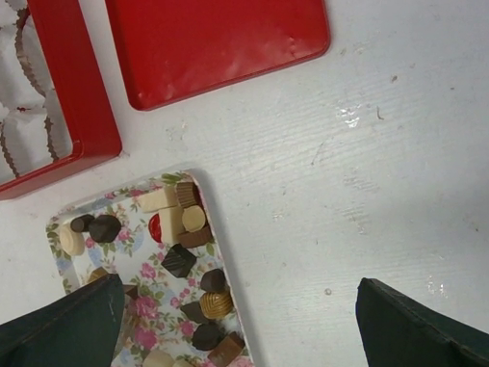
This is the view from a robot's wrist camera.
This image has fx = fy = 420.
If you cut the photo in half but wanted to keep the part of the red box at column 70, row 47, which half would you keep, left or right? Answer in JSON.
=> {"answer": "left"}
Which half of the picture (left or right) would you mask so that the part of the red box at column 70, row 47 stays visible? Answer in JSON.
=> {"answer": "right"}
